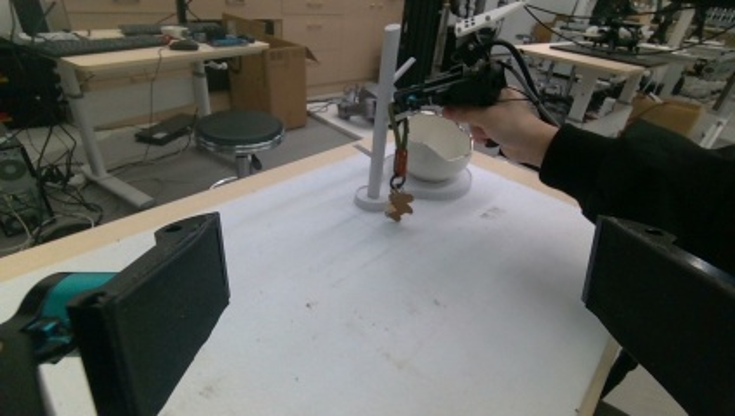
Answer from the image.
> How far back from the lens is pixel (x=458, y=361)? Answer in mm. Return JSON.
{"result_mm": 371}
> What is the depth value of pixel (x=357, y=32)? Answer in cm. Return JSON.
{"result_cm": 326.0}
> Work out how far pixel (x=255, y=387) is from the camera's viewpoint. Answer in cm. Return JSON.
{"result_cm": 33.1}
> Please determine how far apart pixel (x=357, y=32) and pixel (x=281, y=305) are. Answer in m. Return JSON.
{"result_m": 3.285}
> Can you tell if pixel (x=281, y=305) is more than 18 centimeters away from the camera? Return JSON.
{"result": true}
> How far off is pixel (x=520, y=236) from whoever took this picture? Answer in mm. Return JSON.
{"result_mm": 568}
